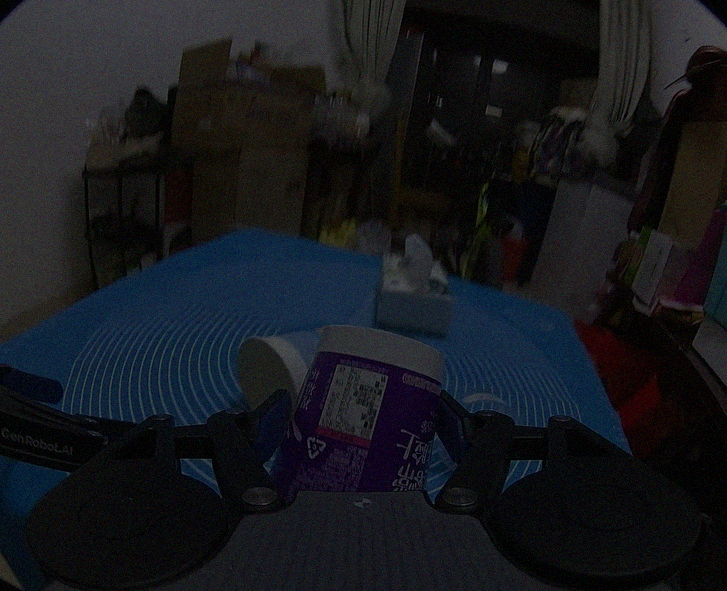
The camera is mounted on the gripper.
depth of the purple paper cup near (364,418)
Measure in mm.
109 mm
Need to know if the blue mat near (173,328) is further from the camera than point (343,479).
yep
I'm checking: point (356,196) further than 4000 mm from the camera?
nope
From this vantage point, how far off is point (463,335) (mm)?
422 mm
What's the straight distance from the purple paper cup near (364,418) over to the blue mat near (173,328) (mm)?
305 mm
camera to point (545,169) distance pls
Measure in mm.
1674 mm
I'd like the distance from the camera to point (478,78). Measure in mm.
2382 mm
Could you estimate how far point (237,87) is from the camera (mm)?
778 mm
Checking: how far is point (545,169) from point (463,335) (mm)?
1828 mm
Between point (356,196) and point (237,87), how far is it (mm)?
1173 mm
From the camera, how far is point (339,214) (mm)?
1779 mm
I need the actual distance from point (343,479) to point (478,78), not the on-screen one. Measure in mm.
3364 mm
